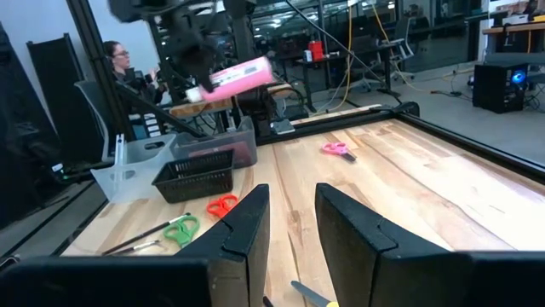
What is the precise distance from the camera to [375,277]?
0.06 metres

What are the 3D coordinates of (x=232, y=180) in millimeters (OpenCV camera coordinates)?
(-74, 55, 532)

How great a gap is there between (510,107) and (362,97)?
1703mm

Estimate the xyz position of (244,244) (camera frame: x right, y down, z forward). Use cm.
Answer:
(-0.6, 2.1, 6.2)

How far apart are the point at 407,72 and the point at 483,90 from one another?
2.02 meters

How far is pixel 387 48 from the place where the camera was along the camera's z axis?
393.8 cm

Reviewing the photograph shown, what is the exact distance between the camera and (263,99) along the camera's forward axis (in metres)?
0.71

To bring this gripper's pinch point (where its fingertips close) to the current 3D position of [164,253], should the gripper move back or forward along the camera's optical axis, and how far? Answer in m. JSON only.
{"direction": "forward", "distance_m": 0.282}

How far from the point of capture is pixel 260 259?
7.8 centimetres

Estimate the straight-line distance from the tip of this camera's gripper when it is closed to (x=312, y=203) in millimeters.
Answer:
348

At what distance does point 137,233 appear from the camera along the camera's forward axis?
45.7 centimetres

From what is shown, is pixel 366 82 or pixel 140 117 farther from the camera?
pixel 366 82

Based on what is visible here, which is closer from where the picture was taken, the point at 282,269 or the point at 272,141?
the point at 282,269

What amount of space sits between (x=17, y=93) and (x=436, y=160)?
3646 millimetres

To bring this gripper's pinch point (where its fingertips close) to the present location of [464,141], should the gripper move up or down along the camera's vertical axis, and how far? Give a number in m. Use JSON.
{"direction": "up", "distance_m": 0.037}

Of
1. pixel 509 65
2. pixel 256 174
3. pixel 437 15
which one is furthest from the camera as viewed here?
pixel 437 15

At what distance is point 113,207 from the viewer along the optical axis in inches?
22.36

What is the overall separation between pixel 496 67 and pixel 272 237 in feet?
10.86

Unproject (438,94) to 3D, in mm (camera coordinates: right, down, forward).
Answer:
(2301, -785, 3750)

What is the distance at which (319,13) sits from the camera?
4.08m

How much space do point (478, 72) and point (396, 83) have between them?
176.1 cm

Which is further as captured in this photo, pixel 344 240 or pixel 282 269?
pixel 282 269

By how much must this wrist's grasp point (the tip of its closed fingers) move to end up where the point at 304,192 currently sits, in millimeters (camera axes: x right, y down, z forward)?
(47, 53, 374)

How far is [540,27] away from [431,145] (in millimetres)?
2997

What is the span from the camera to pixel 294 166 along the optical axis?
590 millimetres

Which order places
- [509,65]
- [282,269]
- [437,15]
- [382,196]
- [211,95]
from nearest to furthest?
[282,269] < [382,196] < [211,95] < [509,65] < [437,15]

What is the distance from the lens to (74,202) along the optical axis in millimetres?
2940
